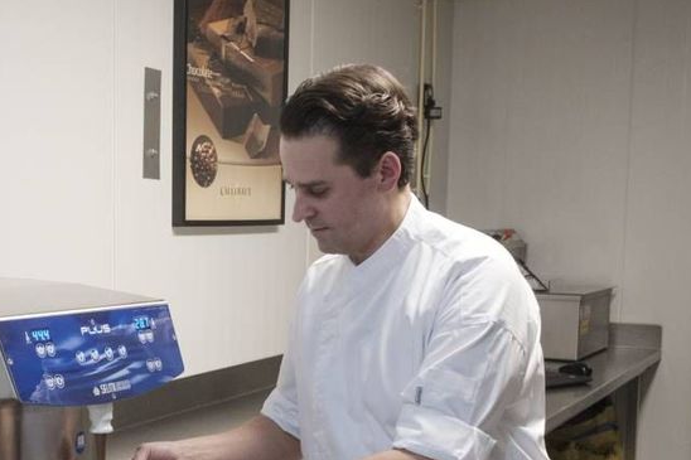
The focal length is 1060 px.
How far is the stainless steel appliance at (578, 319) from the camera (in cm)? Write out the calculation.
Opposite edges: (534, 293), (613, 293)
Physical span ≈ 25.7 cm
Apparent span = 613 − 534 = 79 px
Depth = focal length × physical span / apparent span = 1060 × 25.7 / 79 = 344.8 cm
